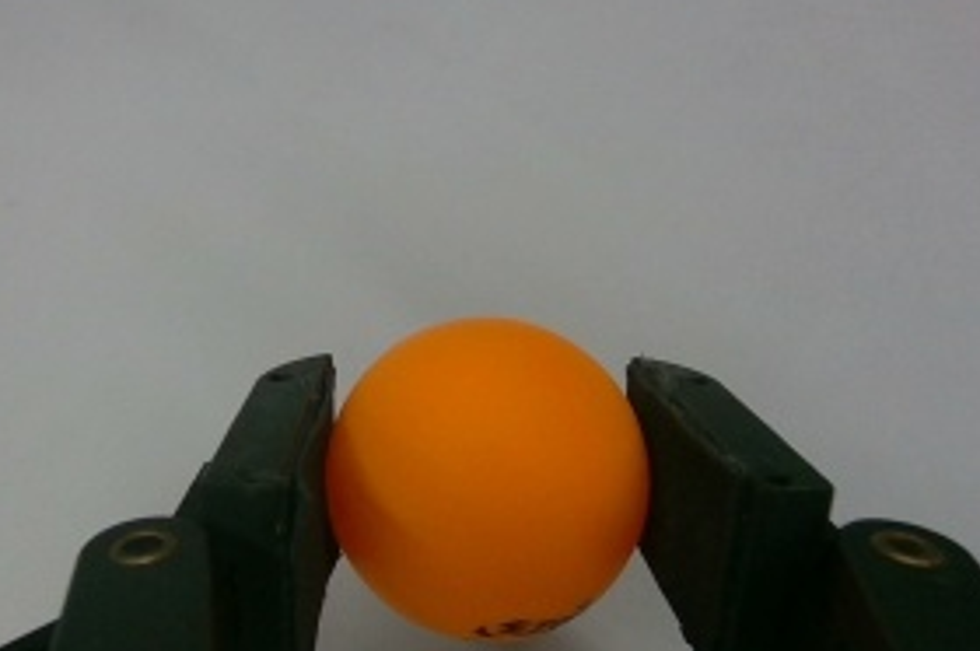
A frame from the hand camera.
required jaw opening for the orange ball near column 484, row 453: 3.5 centimetres
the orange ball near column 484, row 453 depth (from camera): 7.5 centimetres
